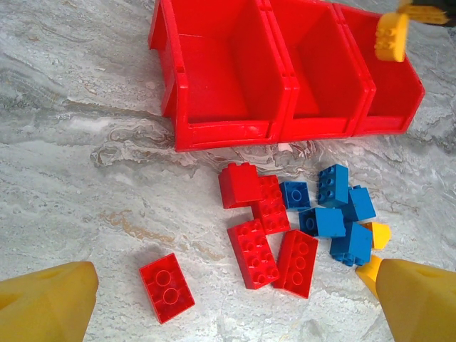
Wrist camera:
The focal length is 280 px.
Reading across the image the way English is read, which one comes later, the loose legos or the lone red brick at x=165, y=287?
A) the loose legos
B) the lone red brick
A

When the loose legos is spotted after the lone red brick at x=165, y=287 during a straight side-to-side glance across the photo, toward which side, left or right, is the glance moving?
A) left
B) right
B

